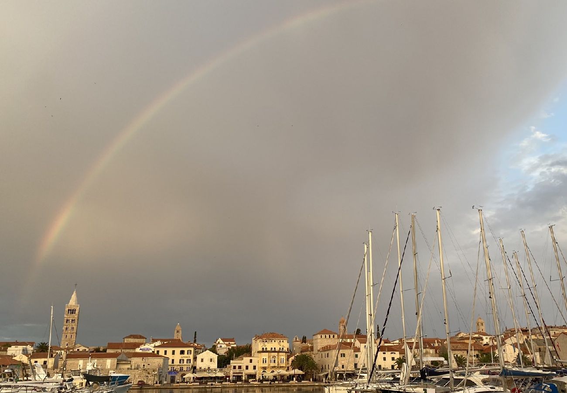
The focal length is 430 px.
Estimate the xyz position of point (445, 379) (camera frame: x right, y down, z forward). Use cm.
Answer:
(1426, 1610, 3775)

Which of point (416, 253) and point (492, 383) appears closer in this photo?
point (492, 383)

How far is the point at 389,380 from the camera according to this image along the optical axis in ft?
166

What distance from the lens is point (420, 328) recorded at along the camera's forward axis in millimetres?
40875

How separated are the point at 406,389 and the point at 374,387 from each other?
23.7 feet

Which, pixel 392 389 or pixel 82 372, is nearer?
pixel 392 389

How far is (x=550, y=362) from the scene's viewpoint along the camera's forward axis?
4900cm

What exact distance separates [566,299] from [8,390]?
2563 inches

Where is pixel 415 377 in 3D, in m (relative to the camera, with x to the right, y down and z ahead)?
(14.70, 20.10, 47.81)

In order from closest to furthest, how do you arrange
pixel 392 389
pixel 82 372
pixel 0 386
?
1. pixel 392 389
2. pixel 0 386
3. pixel 82 372

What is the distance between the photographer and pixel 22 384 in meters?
45.8

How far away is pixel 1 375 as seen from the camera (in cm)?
6141

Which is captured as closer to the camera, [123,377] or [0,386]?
[0,386]

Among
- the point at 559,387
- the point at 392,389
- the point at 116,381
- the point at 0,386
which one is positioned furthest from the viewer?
the point at 116,381

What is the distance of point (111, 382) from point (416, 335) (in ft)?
132

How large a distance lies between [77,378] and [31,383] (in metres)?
10.6

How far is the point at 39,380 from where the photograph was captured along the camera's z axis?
50.0 metres

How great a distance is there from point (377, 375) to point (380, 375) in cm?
81

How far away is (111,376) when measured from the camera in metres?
56.5

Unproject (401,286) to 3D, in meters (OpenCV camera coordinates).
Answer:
(13.30, 10.16, 48.38)

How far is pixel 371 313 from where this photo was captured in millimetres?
55188

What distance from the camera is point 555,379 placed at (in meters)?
32.1

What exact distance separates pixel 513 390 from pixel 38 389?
45.7 meters
